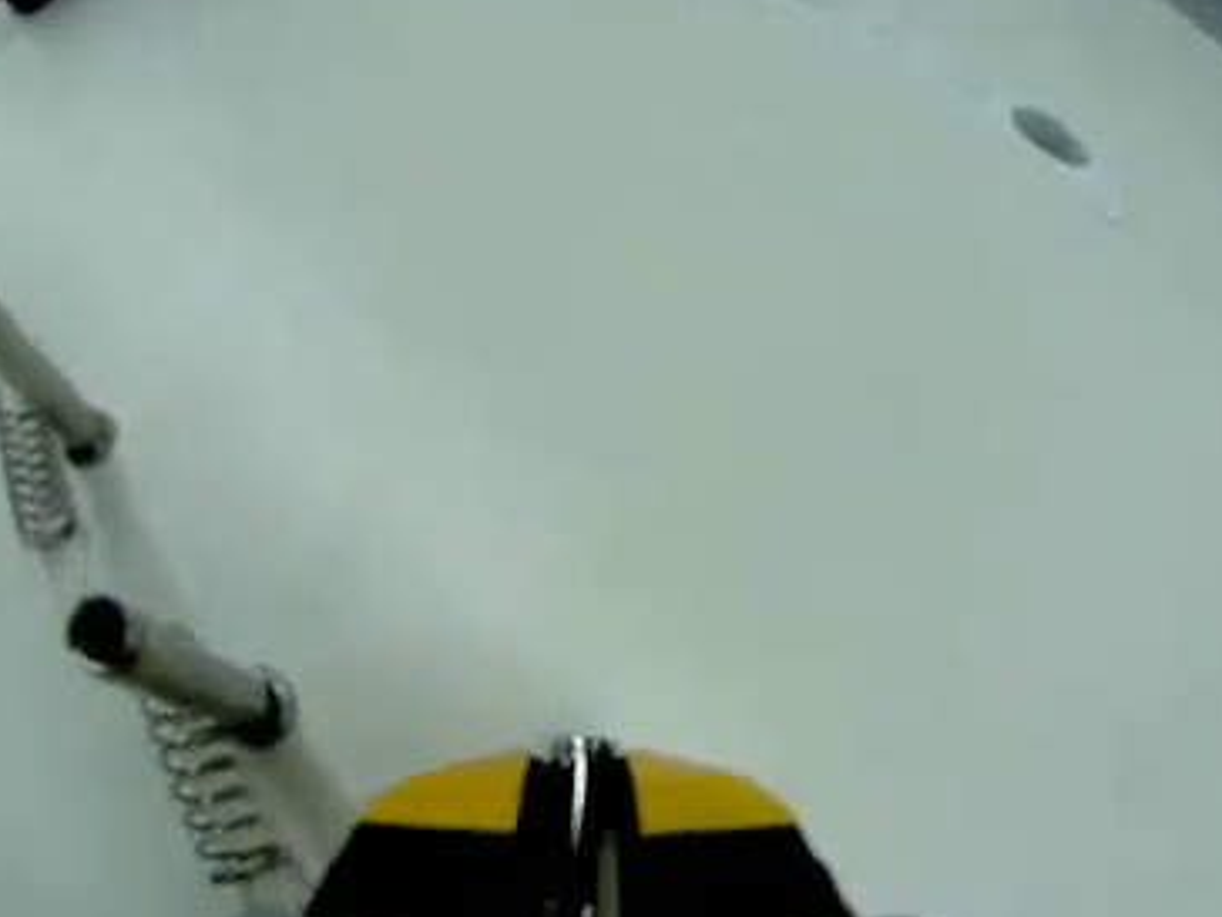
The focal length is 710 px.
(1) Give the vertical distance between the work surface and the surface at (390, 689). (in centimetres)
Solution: around 0.0 cm
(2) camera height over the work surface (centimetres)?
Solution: around 13.6 cm
